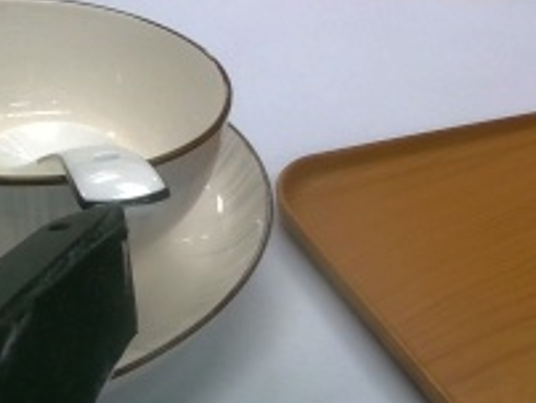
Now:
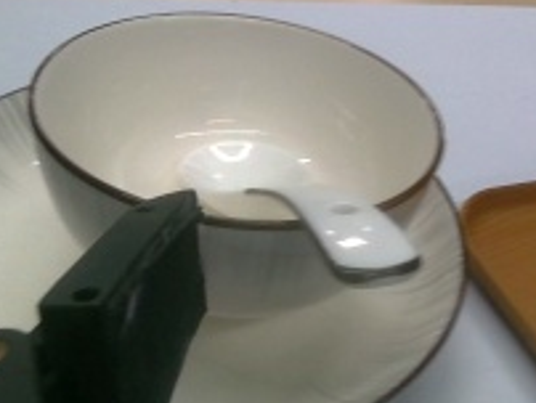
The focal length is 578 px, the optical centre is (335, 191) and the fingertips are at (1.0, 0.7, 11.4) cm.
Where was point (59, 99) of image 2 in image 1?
out of view
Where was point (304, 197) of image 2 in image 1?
[76, 153]
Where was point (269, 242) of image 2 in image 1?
[44, 201]
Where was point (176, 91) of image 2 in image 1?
out of view
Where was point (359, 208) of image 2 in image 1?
[122, 154]
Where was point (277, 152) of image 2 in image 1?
[86, 130]
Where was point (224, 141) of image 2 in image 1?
[31, 123]
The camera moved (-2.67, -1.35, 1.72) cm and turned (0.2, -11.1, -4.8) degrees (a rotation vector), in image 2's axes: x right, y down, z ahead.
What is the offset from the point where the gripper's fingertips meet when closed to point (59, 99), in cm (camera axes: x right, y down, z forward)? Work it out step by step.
Match in image 1: out of view, so can't triangulate
Depth ≈ 16.4 cm
Right of the camera = (x - centre x) * depth / focal length = (59 - 335) * 16.4 / 578 = -7.8 cm
Down from the camera = (y - centre y) * depth / focal length = (99 - 191) * 16.4 / 578 = -2.6 cm
From the fingertips = (right, down, depth) - fingertips = (-7.8, -2.6, 16.4) - (1.0, 0.7, 11.4) = (-8.8, -3.3, 5.0) cm
Would the fingertips close on that exact spot? no
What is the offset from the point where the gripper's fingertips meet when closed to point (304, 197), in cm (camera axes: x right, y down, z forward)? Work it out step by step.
Match in image 1: (76, 153)
Lens distortion: small
With the camera's turn undone = (76, 153) rotated by (-0.2, 11.1, 4.8) degrees = (205, 142)
Parallax in x = 205 - 304 = -99 px
Pixels from centre = 205 - 335 = -130 px
Depth = (focal length * move right - pixels from centre * move ahead) / parallax = (578 * (-2.67) - (-130) * 1.72) / (-99) = (-1543.26 - (-223.6)) / (-99) = -1319.66 / (-99) = 13.3 cm
Right of the camera = (x - centre x) * depth / focal length = (304 - 335) * 13.3 / 578 = -0.7 cm
Down from the camera = (y - centre y) * depth / focal length = (197 - 191) * 13.3 / 578 = 0.1 cm
From the fingertips = (right, down, depth) - fingertips = (-0.7, 0.1, 13.3) - (1.0, 0.7, 11.4) = (-1.7, -0.6, 1.9) cm
Would the fingertips close on that exact spot? no
